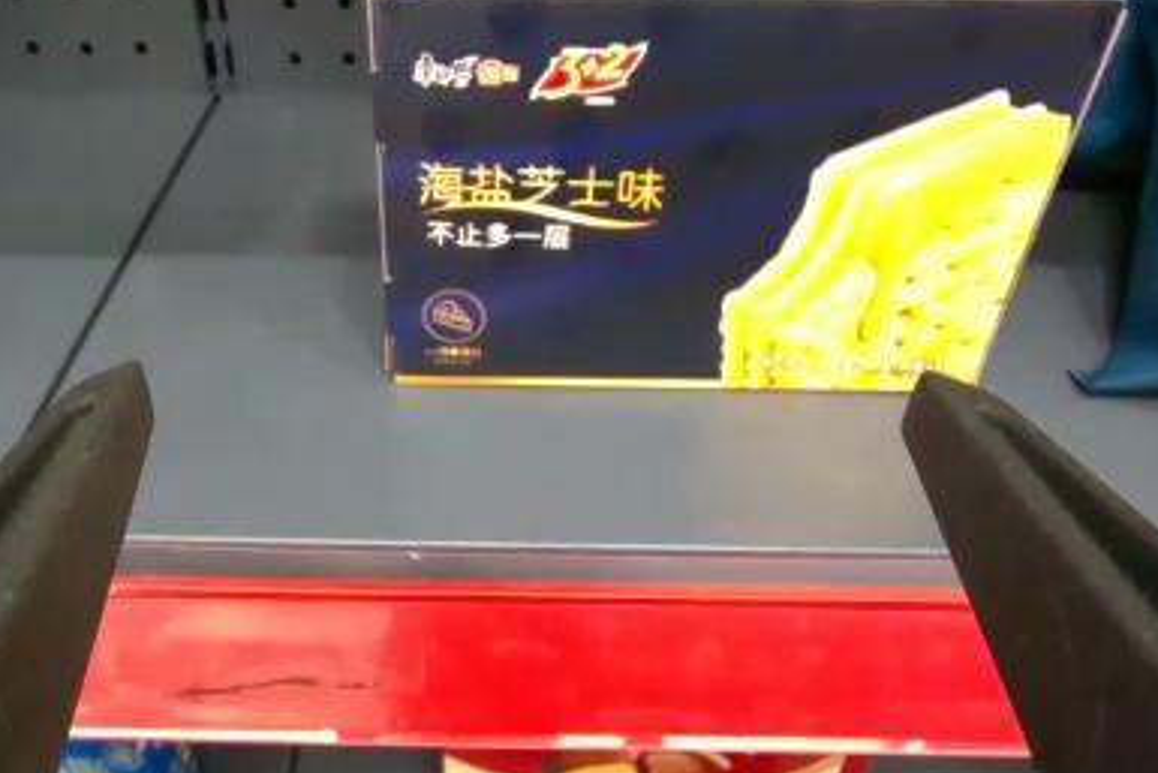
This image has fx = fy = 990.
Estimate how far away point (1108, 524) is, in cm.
9.4
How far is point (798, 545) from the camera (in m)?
0.227
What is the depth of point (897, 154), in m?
0.227
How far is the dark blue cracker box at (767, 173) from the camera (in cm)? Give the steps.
Actual size ≈ 15.8 cm
Edges: (380, 167), (1054, 178)
Apparent size = √((1054 − 380)² + (178 − 167)²) = 674 px
Depth = focal length × actual size / apparent size = 990 × 15.8 / 674 = 23.2 cm
